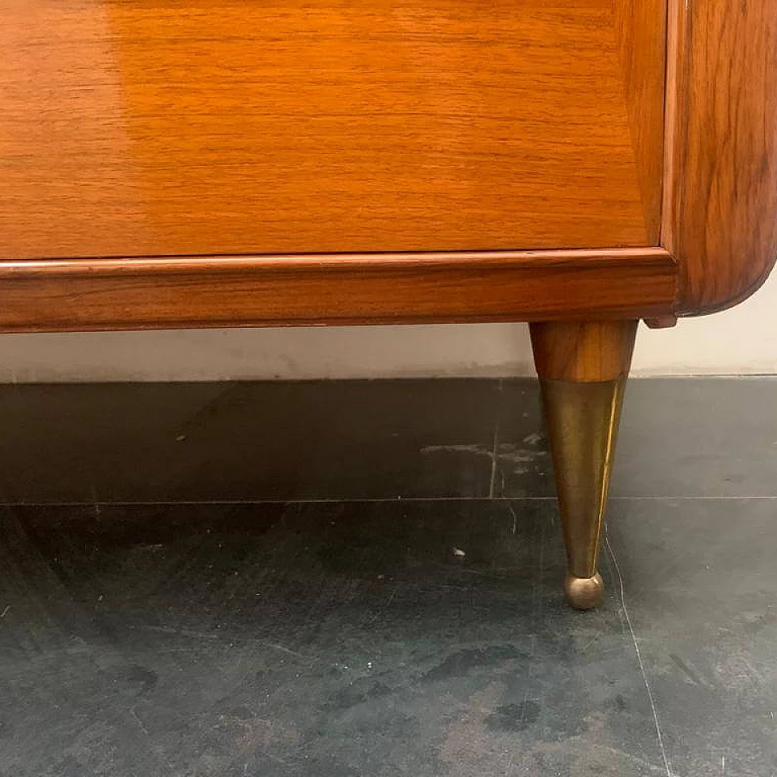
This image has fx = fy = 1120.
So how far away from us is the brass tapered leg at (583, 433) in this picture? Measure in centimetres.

63.5 centimetres

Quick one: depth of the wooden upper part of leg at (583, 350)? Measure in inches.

24.0 inches

